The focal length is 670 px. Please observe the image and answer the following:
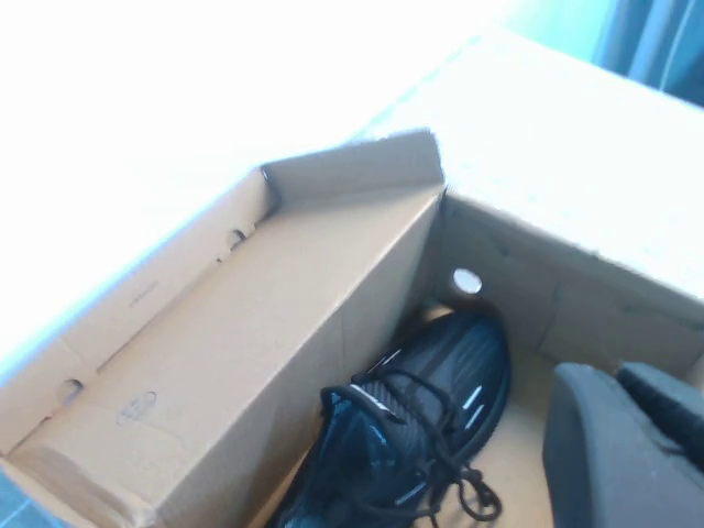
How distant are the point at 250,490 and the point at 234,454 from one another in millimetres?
51

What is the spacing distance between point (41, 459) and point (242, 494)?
12.8 centimetres

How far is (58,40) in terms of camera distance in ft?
1.266

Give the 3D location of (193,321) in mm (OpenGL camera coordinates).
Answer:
(-115, -32, -495)

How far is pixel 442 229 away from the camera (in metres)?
0.509

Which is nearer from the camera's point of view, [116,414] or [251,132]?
[116,414]

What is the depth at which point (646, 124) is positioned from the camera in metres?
0.732

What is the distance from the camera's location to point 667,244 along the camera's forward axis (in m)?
0.621

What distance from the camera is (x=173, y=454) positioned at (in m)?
0.370

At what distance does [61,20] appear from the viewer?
38.1cm

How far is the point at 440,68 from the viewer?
0.807m

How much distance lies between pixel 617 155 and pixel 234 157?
0.399 m

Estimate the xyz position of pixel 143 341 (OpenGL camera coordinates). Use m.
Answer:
(-0.155, -0.047, -0.507)

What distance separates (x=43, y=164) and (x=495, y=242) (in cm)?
30.6

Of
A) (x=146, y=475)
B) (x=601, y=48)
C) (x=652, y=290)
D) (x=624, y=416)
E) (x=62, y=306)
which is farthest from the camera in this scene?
(x=601, y=48)

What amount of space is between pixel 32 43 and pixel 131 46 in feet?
0.231

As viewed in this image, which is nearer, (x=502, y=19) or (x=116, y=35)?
(x=116, y=35)

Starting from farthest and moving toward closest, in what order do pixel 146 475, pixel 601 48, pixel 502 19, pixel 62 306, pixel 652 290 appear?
1. pixel 601 48
2. pixel 502 19
3. pixel 62 306
4. pixel 652 290
5. pixel 146 475

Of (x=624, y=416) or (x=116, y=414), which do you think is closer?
(x=624, y=416)

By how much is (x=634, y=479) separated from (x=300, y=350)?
33.6 cm

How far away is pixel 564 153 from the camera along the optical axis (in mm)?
704

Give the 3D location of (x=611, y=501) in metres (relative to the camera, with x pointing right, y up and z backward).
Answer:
(0.027, -0.023, -0.069)

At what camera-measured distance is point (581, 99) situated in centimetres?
76.2
